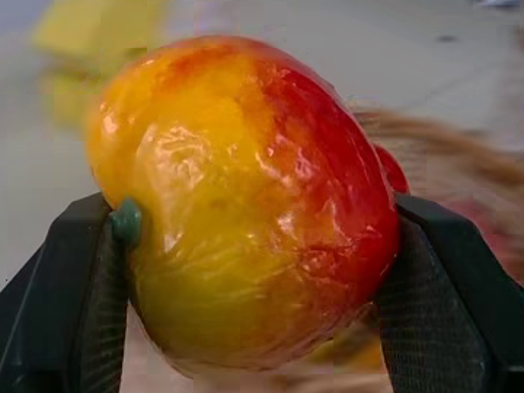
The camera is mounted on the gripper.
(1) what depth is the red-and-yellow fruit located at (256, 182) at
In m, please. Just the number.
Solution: 0.077
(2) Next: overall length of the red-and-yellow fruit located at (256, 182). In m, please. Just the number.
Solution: 0.051
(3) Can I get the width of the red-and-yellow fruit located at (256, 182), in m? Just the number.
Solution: 0.036
